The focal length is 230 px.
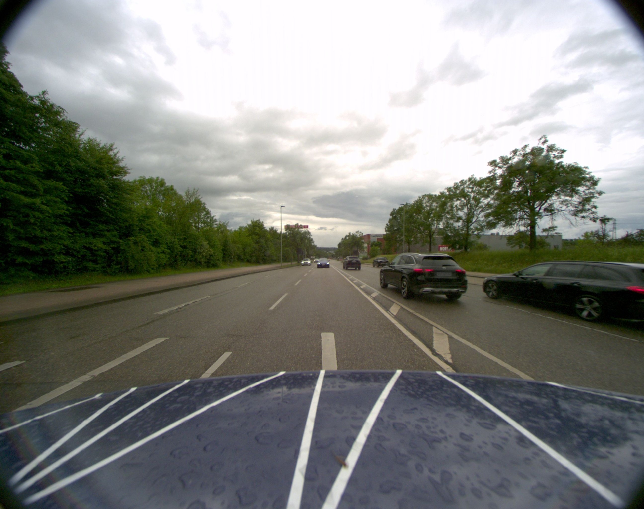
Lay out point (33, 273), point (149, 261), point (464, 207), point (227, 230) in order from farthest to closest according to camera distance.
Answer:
point (227, 230)
point (464, 207)
point (149, 261)
point (33, 273)

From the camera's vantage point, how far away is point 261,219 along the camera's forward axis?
162 ft

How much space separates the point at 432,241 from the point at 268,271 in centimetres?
3096

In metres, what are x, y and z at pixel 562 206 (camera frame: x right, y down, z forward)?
(20.54, -4.36, 19.44)

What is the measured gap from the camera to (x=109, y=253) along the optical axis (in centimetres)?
1603

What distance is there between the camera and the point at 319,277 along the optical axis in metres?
17.2

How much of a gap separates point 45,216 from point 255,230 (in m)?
36.6

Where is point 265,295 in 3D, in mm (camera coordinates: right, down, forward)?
(-2619, 1724, 10274)

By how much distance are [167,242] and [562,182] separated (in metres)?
32.9

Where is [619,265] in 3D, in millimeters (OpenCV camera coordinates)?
(17491, 484, 13379)

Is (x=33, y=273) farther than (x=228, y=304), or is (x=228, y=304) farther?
(x=33, y=273)

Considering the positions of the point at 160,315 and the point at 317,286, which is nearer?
the point at 160,315

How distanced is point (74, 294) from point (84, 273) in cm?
654

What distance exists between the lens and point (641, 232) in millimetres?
51711

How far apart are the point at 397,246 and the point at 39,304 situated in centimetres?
4956

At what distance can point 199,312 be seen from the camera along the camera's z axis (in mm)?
7268

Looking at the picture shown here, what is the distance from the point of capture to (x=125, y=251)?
54.9 feet

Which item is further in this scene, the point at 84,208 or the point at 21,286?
the point at 84,208

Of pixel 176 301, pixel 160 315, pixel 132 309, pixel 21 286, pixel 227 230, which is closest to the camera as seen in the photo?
pixel 160 315

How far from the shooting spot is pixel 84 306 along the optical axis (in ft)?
25.8

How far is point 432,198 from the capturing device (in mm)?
38957

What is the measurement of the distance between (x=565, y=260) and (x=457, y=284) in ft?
59.6

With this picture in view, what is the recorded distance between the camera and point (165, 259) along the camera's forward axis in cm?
2023
